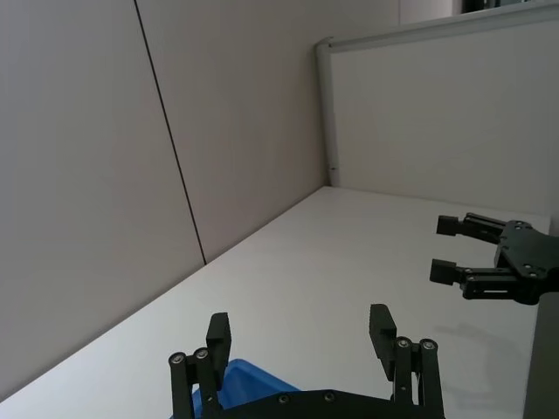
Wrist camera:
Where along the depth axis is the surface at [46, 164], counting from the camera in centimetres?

40.5

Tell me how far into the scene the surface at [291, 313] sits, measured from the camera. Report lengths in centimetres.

47.6

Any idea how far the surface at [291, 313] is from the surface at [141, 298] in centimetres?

23.9

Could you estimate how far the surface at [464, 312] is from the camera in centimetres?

43.1

